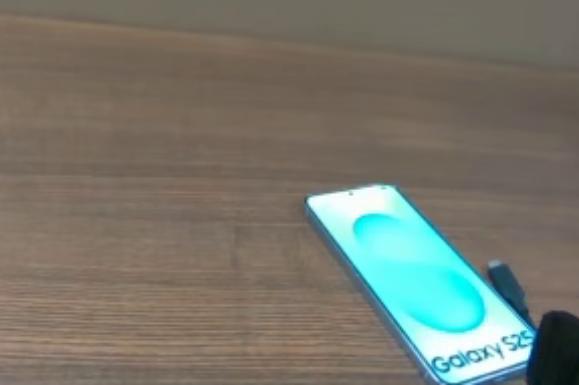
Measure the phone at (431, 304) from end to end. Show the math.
Actual size: about 14.3 cm
Endpoints: (323, 194), (504, 378)
Size in the image = sqrt((504 - 323)^2 + (378 - 194)^2) = 258 px
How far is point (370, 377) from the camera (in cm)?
30.6
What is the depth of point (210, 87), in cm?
53.1
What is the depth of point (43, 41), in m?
0.560
